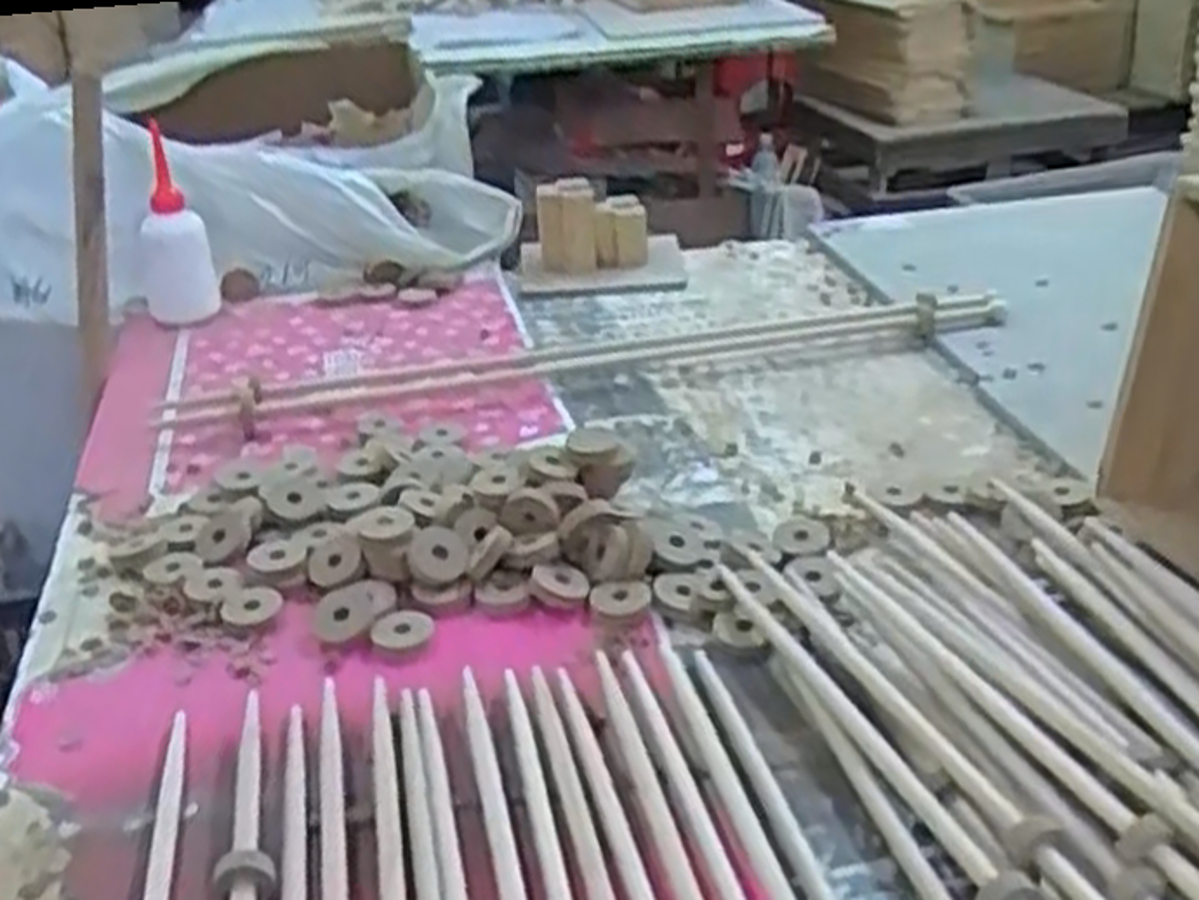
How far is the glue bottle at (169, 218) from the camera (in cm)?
117.7
